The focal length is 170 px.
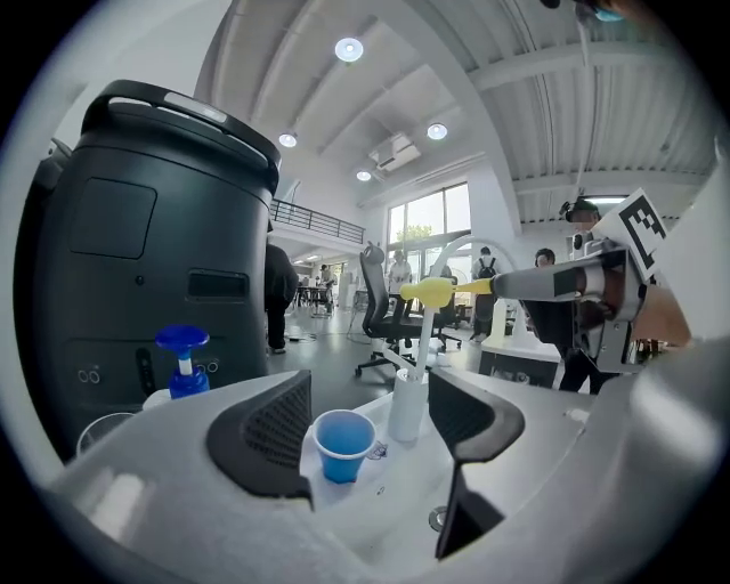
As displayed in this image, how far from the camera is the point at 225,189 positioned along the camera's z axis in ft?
0.851

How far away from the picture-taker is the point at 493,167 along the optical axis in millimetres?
1557

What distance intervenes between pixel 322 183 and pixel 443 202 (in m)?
4.059

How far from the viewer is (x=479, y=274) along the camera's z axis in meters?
2.559

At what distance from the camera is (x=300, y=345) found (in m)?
2.061

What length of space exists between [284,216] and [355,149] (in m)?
3.104

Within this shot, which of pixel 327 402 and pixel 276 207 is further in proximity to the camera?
pixel 276 207

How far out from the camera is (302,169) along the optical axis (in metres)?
4.781

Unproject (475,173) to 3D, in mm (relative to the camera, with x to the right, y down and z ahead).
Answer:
(2908, -3078, 3711)

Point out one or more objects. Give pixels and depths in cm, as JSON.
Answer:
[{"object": "blue cup", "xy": [343, 444], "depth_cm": 18.1}, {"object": "white upright bottle", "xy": [407, 405], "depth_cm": 22.7}]

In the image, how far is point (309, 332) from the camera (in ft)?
8.928

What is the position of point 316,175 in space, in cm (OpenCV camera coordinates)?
(-172.9, -381.6, 510.7)

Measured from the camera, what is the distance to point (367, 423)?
0.180 m

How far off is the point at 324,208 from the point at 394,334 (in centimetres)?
560.9

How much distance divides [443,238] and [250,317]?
210.41 inches

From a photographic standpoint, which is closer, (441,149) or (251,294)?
(251,294)

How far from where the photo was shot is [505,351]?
2.295 feet

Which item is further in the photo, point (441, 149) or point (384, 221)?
point (384, 221)
